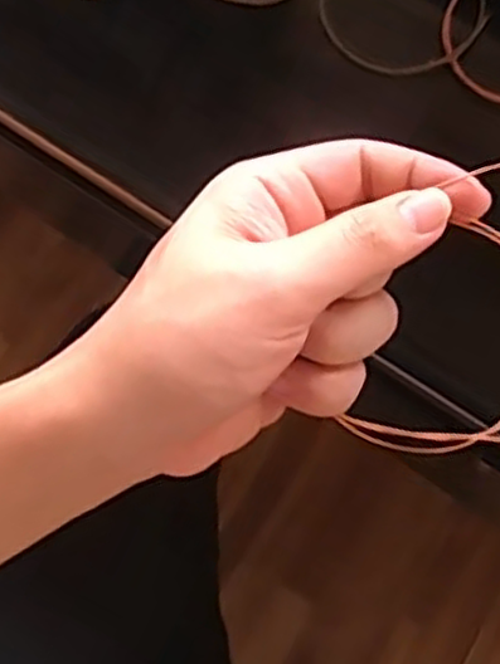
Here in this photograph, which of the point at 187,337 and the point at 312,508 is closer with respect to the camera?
the point at 187,337

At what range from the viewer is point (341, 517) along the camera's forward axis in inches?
42.29

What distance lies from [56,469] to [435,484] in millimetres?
884

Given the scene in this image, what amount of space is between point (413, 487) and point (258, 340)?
2.930 feet

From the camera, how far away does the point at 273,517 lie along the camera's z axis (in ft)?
3.51

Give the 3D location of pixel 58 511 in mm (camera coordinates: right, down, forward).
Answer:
(-59, 55, 273)

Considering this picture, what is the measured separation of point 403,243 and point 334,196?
0.03 meters

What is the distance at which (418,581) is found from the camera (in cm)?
105.5

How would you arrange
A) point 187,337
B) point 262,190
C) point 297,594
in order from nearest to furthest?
point 187,337
point 262,190
point 297,594

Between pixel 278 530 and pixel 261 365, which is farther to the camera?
pixel 278 530

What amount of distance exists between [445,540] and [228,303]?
904mm

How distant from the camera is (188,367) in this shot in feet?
0.75

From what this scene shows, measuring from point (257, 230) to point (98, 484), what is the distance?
89 millimetres

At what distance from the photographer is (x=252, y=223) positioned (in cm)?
24.6

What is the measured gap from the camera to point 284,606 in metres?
1.04

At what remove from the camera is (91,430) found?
0.24m

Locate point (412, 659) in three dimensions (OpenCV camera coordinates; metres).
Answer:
(0.182, 0.365, 1.030)

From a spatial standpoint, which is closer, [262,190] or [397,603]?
[262,190]

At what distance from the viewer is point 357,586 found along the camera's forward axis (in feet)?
3.47

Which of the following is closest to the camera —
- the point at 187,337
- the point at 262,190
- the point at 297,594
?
the point at 187,337

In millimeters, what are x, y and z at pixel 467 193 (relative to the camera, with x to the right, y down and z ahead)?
(62, -40, 247)

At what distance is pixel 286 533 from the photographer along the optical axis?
3.502ft

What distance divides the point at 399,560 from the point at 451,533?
6.8cm
